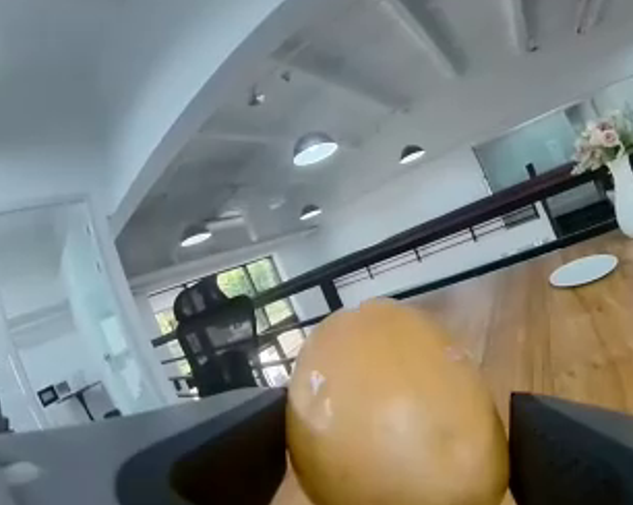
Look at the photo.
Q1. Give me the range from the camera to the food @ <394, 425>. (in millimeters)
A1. Approximately 72 mm.

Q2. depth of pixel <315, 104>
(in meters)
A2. Approximately 4.884 m.

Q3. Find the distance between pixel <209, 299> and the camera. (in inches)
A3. Approximately 62.7 in.

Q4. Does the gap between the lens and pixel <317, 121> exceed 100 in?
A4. Yes.

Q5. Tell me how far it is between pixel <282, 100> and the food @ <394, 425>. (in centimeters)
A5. Approximately 499.8 cm.

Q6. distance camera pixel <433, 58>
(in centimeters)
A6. Approximately 444.1 cm.

